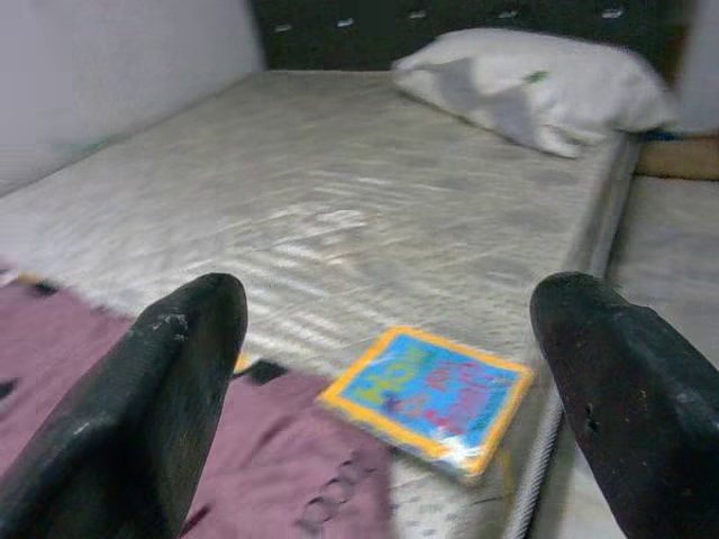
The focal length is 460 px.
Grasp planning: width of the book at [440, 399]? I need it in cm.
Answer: 18.3 cm.
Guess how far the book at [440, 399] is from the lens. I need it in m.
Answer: 0.500 m.
